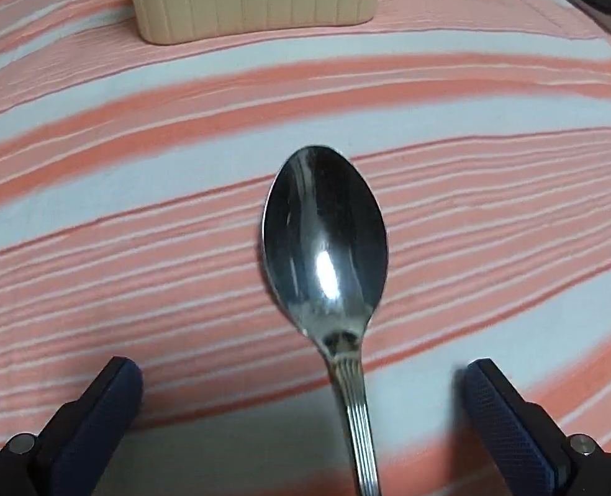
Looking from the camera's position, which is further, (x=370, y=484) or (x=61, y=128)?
(x=61, y=128)

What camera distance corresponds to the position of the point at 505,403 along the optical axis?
8.2 cm

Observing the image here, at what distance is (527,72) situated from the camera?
207 millimetres

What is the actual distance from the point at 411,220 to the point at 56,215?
0.144 metres

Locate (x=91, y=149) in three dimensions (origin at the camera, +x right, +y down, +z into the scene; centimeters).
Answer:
(-9.9, -4.6, 15.4)

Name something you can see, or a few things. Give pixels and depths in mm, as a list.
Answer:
- ribbed-handled spoon [328, 251]: 117 mm

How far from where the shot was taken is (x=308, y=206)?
0.121 m

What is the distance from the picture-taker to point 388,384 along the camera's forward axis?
10.9 cm

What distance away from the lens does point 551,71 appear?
213 mm

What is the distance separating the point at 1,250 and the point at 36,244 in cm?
2.0

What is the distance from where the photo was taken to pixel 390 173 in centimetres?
15.2

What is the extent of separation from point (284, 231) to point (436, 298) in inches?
2.20

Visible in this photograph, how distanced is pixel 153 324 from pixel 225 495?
0.191ft

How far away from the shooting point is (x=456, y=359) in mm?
113

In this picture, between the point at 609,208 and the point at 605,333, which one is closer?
the point at 605,333

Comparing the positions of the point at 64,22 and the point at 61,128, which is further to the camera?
the point at 64,22

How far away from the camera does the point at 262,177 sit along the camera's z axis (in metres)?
0.147

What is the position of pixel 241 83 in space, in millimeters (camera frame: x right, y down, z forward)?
(-32, -83, 179)
